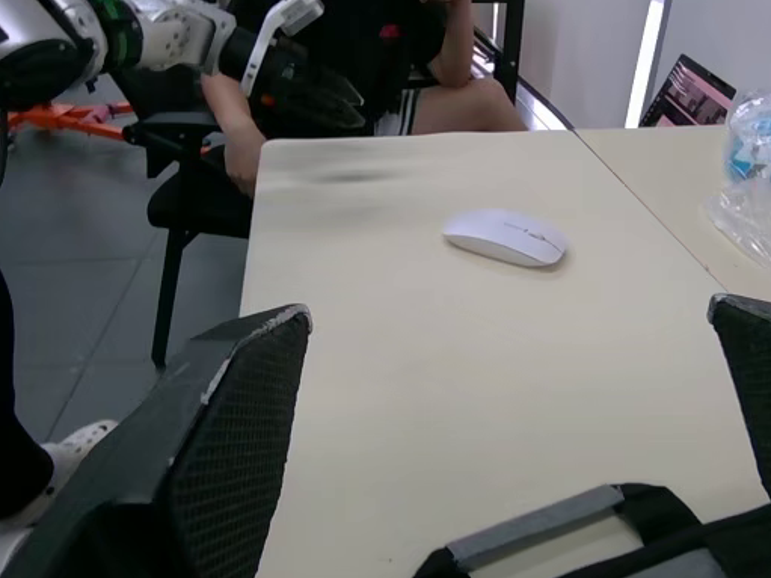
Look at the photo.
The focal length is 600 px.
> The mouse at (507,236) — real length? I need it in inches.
roughly 4.1 in
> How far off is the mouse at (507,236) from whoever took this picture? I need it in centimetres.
roughly 51.1 cm
